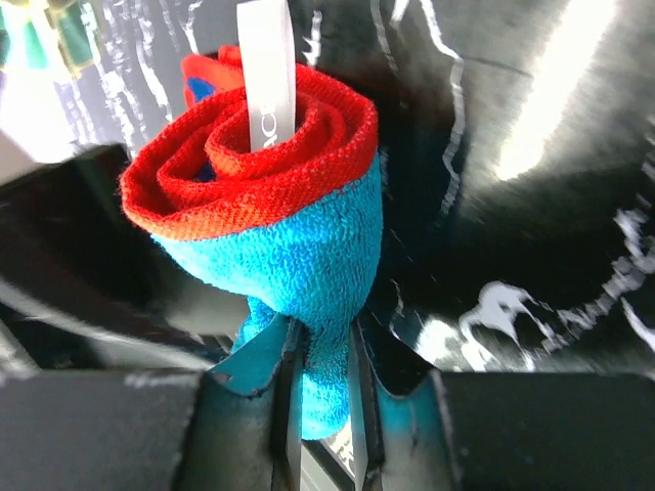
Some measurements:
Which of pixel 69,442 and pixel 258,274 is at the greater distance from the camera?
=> pixel 258,274
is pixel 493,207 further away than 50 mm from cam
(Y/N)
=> Y
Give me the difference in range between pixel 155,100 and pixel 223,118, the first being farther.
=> 117 mm
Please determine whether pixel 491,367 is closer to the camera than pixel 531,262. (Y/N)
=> N
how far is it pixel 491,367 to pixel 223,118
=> 107 mm
